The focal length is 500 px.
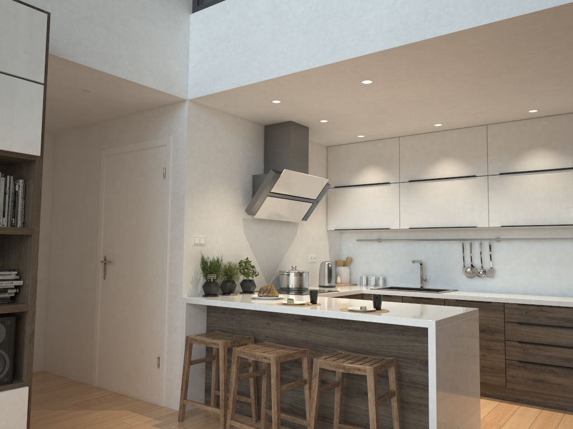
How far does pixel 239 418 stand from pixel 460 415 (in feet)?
5.08

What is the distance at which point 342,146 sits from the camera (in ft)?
18.0

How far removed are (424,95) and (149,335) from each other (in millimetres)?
2872

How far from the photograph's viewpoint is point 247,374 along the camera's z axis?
10.5ft

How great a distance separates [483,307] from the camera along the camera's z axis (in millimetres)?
4216

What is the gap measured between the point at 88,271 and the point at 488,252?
3781mm

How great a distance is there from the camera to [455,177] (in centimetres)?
469

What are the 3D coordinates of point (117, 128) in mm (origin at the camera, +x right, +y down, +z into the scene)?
(-1517, -777, 4462)

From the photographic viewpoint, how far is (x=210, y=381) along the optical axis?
387 centimetres

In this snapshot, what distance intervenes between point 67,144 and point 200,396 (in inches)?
111

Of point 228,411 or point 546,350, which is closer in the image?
point 228,411

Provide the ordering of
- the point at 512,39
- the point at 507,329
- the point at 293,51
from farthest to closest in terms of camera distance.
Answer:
the point at 507,329
the point at 293,51
the point at 512,39

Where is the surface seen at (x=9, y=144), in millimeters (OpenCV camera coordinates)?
(-1391, -349, 2489)

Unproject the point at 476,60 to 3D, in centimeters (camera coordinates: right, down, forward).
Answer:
(117, -95, 306)

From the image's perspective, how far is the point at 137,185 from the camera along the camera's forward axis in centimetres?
423

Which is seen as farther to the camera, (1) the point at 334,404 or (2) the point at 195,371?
(2) the point at 195,371

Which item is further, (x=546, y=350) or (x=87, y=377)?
(x=87, y=377)

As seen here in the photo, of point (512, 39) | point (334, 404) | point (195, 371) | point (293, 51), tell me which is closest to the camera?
point (512, 39)

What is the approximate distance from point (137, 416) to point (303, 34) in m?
2.93

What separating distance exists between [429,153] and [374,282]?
1.49 meters

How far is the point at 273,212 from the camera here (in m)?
4.56

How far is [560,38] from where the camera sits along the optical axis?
2.74m

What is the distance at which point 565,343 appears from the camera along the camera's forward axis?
12.6 feet
